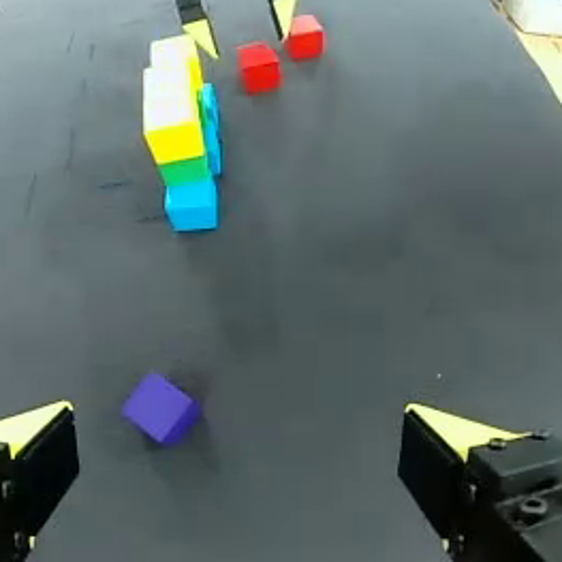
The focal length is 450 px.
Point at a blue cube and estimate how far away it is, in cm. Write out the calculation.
Position in the image: (189, 204)
Opposite edges: (165, 208), (216, 204)
Apparent span = sqrt((216 - 165)^2 + (208 - 204)^2) = 51 px
Real span: about 3.4 cm
Distance from the camera = focal length * real span / apparent span = 450 * 3.4 / 51 = 30.0 cm
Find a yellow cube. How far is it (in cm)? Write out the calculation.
Position in the image: (169, 103)
Opposite edges: (143, 118), (197, 107)
Apparent span = sqrt((197 - 143)^2 + (118 - 107)^2) = 55 px
Real span: about 3.3 cm
Distance from the camera = focal length * real span / apparent span = 450 * 3.3 / 55 = 27.0 cm
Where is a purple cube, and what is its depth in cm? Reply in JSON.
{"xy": [161, 409], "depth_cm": 23.5}
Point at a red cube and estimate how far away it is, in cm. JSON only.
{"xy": [261, 71], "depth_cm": 36.0}
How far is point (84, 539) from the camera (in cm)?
22.5
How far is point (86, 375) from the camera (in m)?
0.278
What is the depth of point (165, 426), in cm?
23.0
